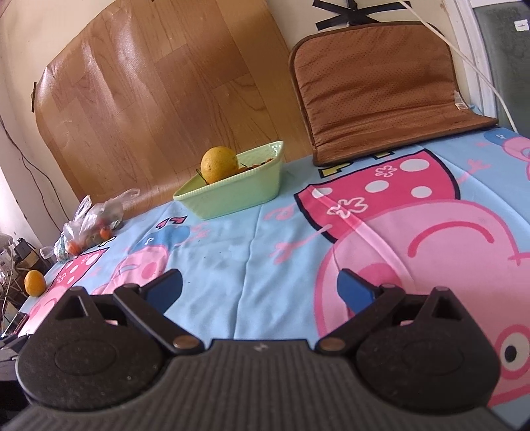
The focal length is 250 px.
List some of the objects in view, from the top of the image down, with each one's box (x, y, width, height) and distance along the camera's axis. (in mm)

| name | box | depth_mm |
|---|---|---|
| brown cushioned chair | [290, 22, 207, 144] | 419 |
| green plastic basket | [173, 141, 110, 78] | 327 |
| orange fruit | [200, 146, 39, 38] | 376 |
| clear plastic bag | [40, 189, 100, 73] | 514 |

